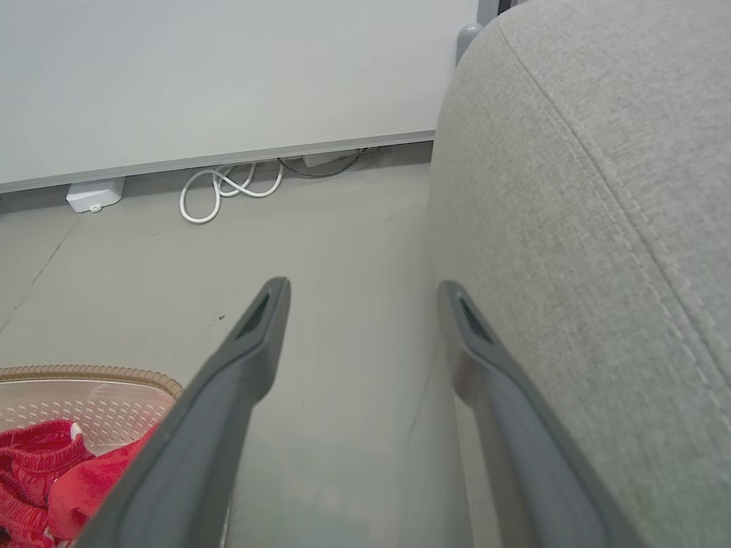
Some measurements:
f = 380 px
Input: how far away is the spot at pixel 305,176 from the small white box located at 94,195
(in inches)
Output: approx 16.0 in
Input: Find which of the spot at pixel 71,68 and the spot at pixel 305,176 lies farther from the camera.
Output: The spot at pixel 305,176 is the farther one.
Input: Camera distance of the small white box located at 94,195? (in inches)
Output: Roughly 27.7 in from the viewpoint.
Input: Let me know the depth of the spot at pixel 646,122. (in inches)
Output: That's 5.6 in.
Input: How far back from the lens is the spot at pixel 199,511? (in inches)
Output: Approximately 2.2 in.
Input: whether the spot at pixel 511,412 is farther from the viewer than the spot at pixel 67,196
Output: No.
